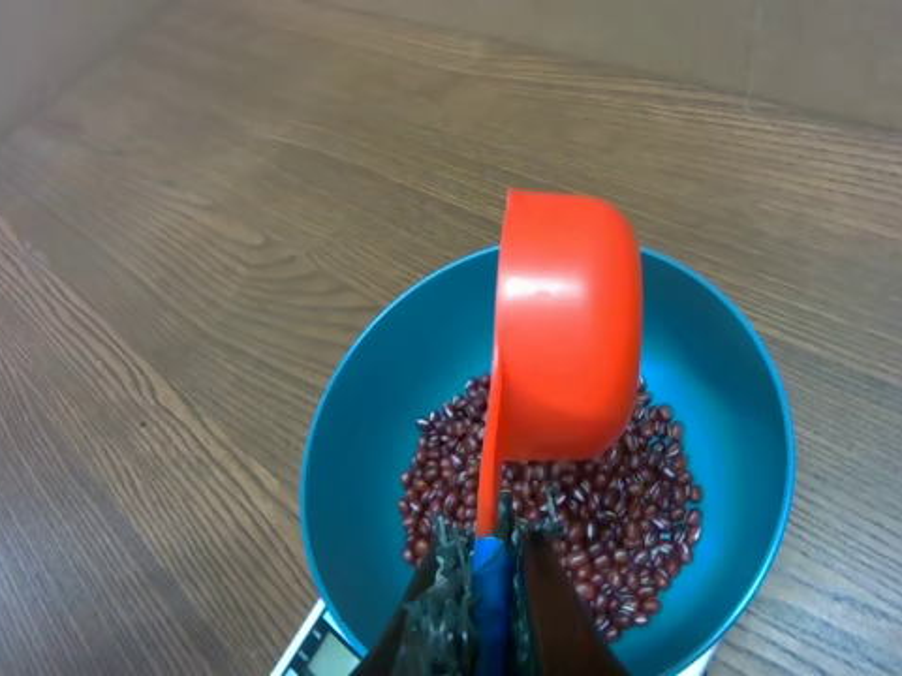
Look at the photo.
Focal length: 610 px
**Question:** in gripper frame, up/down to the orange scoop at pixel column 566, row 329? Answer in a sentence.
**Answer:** Seen from the wrist camera, the orange scoop at pixel column 566, row 329 sits off the gripper axis vertically, at 2.5 centimetres up.

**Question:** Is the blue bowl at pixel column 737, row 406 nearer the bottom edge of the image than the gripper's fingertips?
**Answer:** No.

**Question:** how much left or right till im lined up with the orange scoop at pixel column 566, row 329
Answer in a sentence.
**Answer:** Compared with the fingertips, the orange scoop at pixel column 566, row 329 sits off to the side by 1.1 centimetres to the right.

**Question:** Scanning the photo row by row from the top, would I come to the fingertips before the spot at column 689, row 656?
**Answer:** Yes.

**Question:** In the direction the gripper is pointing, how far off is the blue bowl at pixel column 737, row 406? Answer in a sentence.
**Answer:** For the fingertips to be even with the blue bowl at pixel column 737, row 406, the arm must advance 11.8 centimetres.

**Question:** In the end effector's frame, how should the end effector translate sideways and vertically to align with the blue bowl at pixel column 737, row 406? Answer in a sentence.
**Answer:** The sideways and vertical offset from the gripper's axis to the blue bowl at pixel column 737, row 406 is 8.2 centimetres to the right and 4.4 centimetres down.

